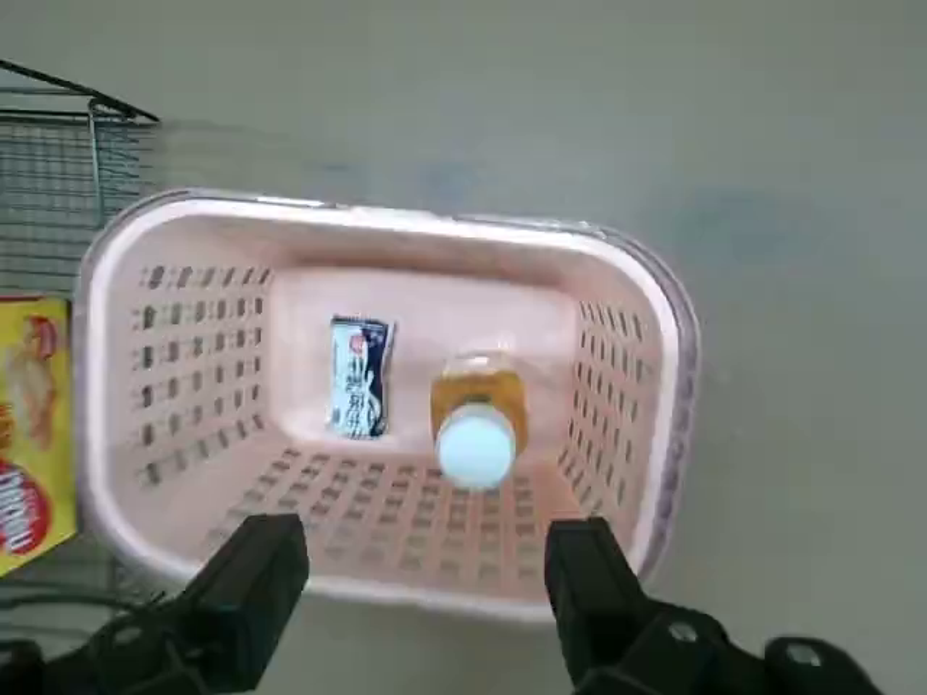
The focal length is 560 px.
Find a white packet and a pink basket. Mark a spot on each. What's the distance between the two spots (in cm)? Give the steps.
White packet: at (358, 377), depth ≈ 41.8 cm
Pink basket: at (189, 377), depth ≈ 34.3 cm
Difference across the image ≈ 9.0 cm
Depth difference = 41.8 − 34.3 = 7.5 cm
Total distance = √(difference across the image² + depth difference²) = √(9.0² + 7.5²) = 11.7 cm
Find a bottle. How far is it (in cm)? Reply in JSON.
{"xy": [475, 419], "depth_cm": 27.7}
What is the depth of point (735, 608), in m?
0.46
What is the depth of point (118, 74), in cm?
42.1
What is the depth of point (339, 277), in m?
0.43
